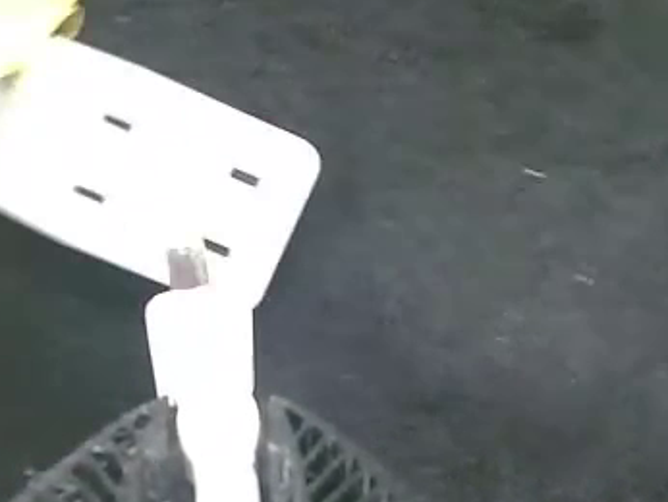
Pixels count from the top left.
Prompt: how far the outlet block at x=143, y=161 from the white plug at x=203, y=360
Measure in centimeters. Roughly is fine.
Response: Approximately 4 centimeters

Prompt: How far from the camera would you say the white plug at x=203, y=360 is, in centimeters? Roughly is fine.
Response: Approximately 13 centimeters

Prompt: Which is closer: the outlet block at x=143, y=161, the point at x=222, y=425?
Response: The point at x=222, y=425

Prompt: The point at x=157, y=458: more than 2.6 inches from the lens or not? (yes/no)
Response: Yes

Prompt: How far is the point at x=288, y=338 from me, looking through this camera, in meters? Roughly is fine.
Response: Approximately 0.16 meters

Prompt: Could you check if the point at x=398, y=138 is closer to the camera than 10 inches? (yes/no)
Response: Yes

